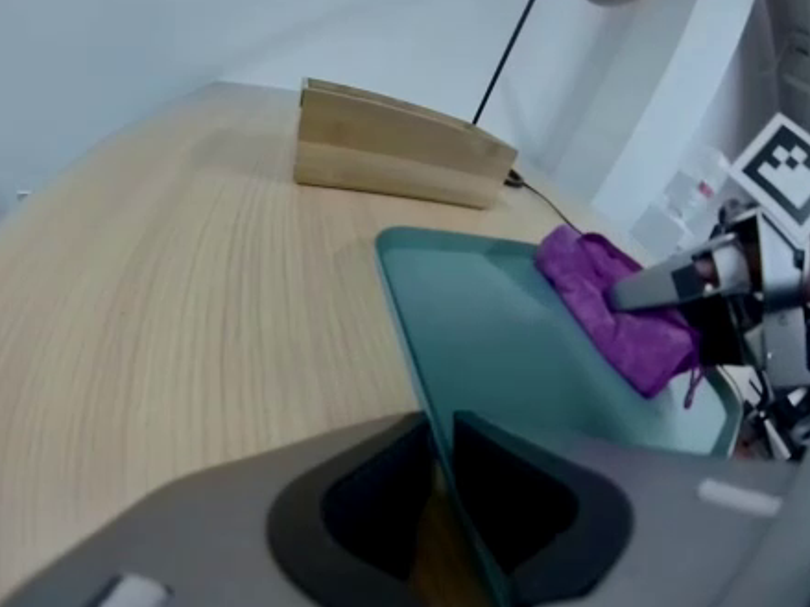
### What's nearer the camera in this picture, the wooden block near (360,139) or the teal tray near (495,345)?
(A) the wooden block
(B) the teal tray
B

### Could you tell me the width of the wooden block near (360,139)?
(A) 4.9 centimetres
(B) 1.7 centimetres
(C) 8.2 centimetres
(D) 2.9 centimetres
C

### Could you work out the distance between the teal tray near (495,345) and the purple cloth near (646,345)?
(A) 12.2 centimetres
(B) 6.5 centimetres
A

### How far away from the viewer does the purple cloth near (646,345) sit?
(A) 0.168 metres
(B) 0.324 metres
A

